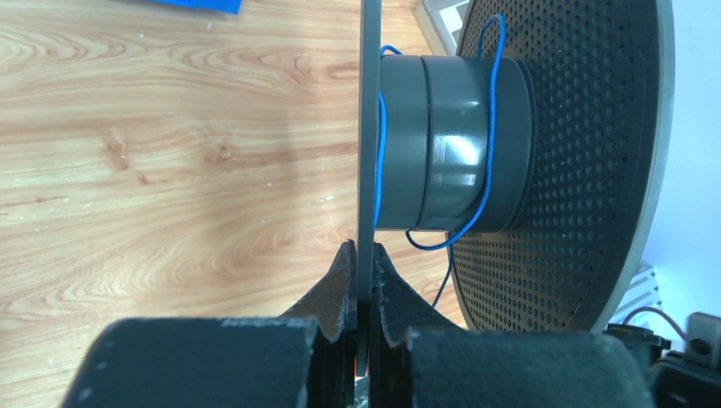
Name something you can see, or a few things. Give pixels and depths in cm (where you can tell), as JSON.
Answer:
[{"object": "grey hub", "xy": [451, 144], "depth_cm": 14.6}, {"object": "cable", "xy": [490, 127]}]

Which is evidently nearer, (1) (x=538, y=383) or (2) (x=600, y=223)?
(1) (x=538, y=383)

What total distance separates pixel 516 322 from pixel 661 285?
31.47 inches

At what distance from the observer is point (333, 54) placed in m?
0.444

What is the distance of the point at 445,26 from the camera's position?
0.501 meters

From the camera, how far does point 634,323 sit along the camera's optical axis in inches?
27.17

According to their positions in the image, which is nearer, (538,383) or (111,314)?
(538,383)

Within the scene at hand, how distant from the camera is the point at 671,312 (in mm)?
725

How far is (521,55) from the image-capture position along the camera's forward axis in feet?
0.494

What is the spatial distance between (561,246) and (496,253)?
48 millimetres

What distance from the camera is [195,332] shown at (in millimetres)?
34

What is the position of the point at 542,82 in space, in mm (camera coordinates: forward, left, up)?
(135, -64, 46)

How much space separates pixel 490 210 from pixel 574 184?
44mm

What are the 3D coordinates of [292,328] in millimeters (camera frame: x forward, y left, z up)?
(35, 7, -11)

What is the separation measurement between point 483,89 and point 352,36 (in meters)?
0.357

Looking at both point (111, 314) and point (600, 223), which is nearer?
point (600, 223)

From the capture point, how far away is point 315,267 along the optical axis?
409mm

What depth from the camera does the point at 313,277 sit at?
1.334 ft
